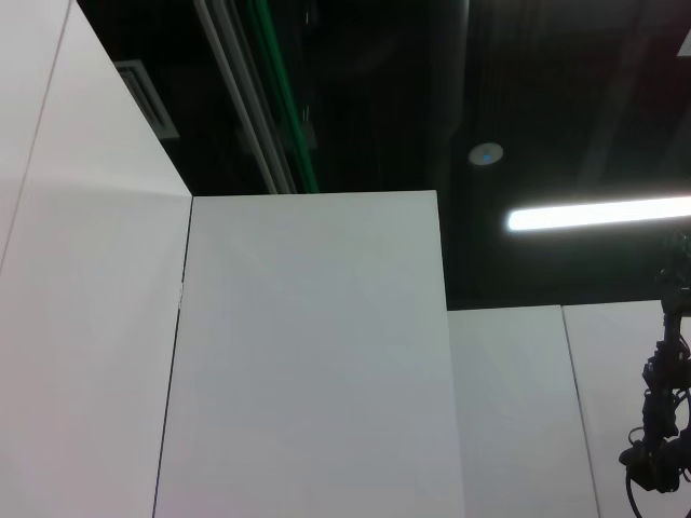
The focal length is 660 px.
From the lens, the spot at x=505, y=441 is about 4.8 feet away.
Looking at the spot at x=251, y=83 and the spot at x=662, y=32, the one further back is the spot at x=662, y=32.
Straight-line distance, the spot at x=639, y=70 to the spot at x=662, y=32: 0.9 feet.
From the camera's viewpoint, the farther of the spot at x=146, y=37 and the spot at x=639, y=70 is the spot at x=639, y=70.
Looking through the camera, the spot at x=524, y=194 is about 14.8 feet away.
As the crow flies, the spot at x=524, y=194 to the spot at x=251, y=83 is 8.4 feet.
The range from the camera to the spot at x=489, y=76 is 10.9 feet.
